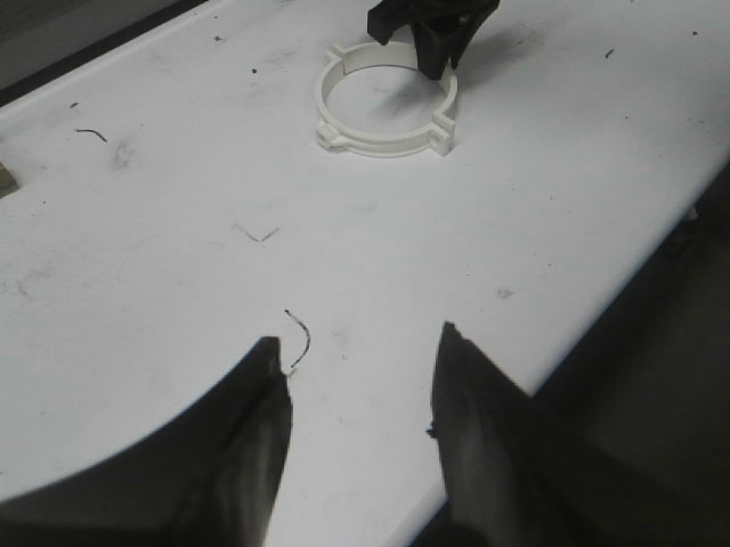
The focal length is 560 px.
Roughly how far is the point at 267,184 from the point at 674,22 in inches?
17.07

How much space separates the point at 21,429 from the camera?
33.6 cm

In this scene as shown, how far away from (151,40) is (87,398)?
1.181ft

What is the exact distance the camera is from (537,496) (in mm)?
72

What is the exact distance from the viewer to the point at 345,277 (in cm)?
39.4

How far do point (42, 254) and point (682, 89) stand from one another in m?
0.542

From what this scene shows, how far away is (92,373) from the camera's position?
1.166 ft

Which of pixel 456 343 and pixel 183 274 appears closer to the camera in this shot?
pixel 456 343

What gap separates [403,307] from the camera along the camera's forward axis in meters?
0.379

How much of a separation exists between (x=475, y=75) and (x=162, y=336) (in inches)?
13.78

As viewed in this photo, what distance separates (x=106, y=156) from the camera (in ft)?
1.520

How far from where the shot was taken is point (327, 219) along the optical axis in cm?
42.3

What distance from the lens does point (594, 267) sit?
0.395m

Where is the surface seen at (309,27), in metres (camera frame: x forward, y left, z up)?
(0.560, 0.056, 0.220)

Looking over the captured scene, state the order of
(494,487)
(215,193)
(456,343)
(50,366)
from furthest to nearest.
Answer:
(215,193)
(50,366)
(456,343)
(494,487)

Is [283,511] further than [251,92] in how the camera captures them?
No

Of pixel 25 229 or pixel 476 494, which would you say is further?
pixel 25 229

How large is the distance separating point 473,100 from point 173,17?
0.317 metres

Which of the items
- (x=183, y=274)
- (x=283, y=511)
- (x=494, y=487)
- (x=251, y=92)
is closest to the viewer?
(x=494, y=487)

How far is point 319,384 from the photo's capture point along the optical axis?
0.348 m

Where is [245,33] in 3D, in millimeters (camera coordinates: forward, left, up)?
(555, 118, 212)

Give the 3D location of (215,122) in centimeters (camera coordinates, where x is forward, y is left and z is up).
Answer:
(48.4, 13.0, 10.9)

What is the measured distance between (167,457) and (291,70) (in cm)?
49.2
